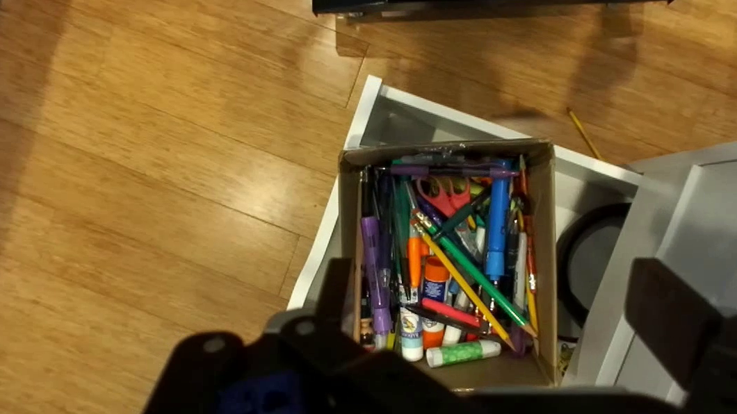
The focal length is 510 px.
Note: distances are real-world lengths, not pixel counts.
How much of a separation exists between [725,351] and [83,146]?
1.23 meters

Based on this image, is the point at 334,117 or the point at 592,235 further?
the point at 334,117

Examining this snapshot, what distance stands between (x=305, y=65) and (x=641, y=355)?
83.9 centimetres

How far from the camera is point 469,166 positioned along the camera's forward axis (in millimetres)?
495

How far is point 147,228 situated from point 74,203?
0.559 feet

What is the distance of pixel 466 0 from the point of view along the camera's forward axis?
0.87 m

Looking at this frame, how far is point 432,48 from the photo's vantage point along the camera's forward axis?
1.01m

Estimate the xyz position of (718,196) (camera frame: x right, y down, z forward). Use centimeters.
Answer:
(25.9, -0.8, 36.6)

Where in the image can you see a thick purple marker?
(374,265)

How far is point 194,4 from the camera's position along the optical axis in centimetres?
107.7

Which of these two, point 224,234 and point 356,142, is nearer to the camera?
point 356,142

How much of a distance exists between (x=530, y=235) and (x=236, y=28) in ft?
2.64

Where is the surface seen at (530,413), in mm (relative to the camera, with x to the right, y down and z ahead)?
(29, 37, 88)

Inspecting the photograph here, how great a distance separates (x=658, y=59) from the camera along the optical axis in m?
0.95

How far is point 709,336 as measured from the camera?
11.6cm

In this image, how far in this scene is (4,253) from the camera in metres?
1.15

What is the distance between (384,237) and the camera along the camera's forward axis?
50.2 centimetres

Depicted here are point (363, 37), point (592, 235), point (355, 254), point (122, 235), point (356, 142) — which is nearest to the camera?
point (355, 254)
